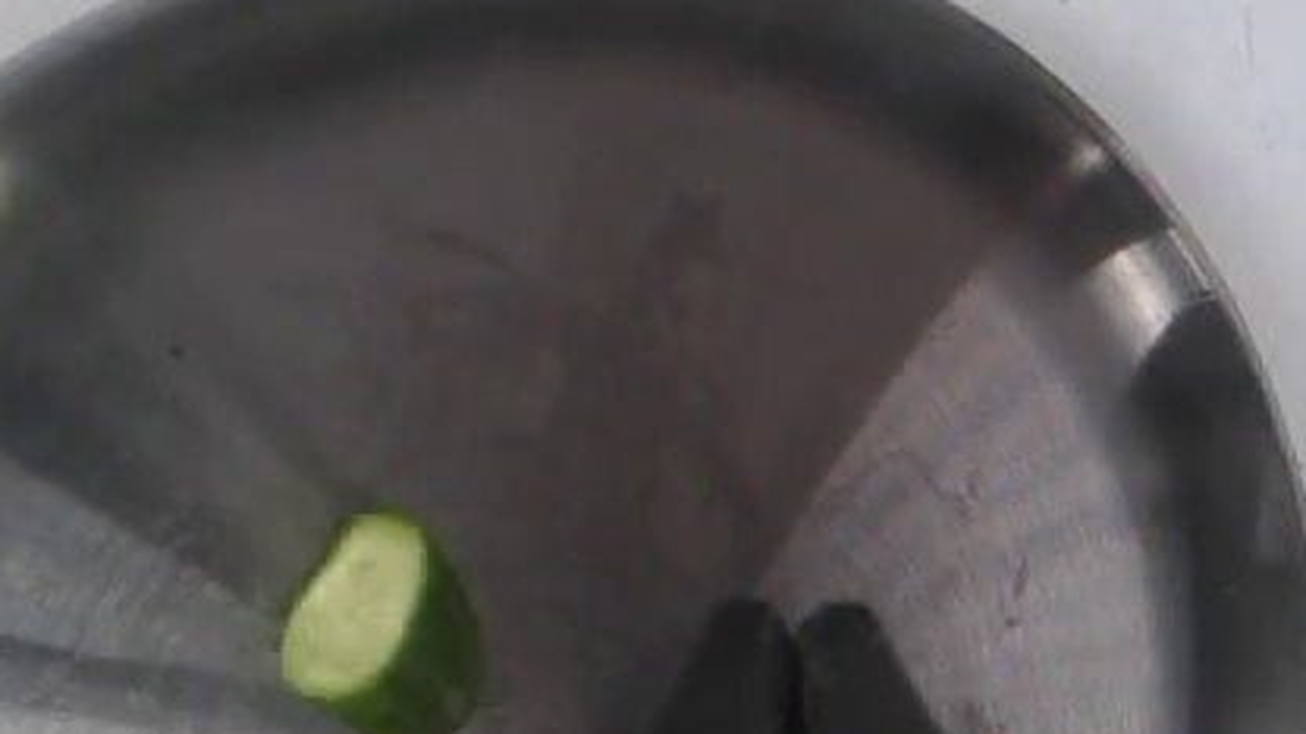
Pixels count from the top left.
> Check whether the width of the green vegetable is under 0.01 m.
A. No B. Yes
A. No
> Of the two, the plate and the green vegetable, which one is farther back?
A. the plate B. the green vegetable
A. the plate
